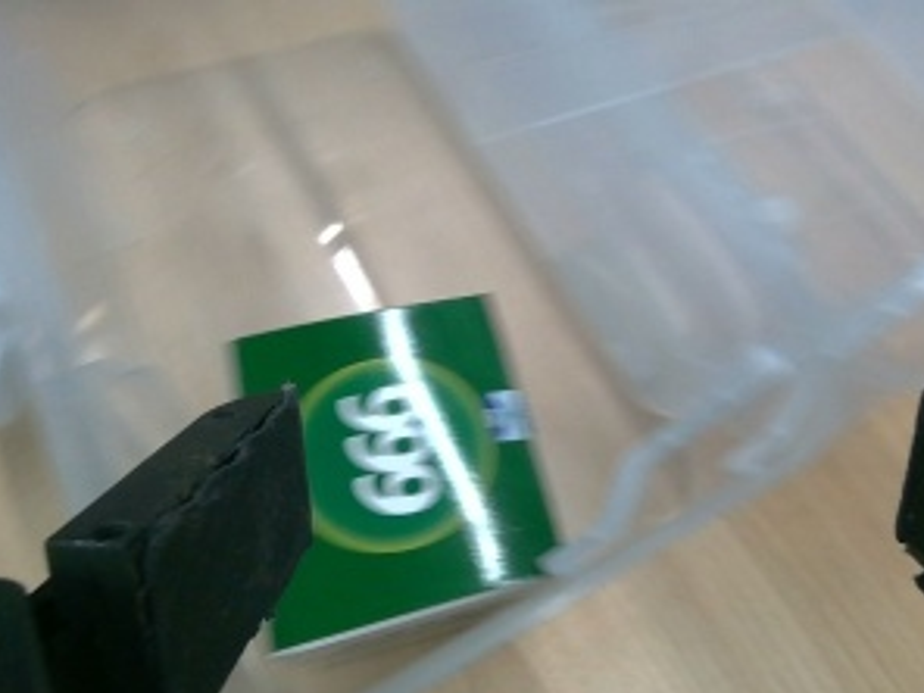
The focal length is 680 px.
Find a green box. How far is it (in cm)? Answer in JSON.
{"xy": [435, 535], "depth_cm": 21.2}
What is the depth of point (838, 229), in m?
0.348
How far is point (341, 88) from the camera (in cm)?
34.2
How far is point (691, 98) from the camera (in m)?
0.377
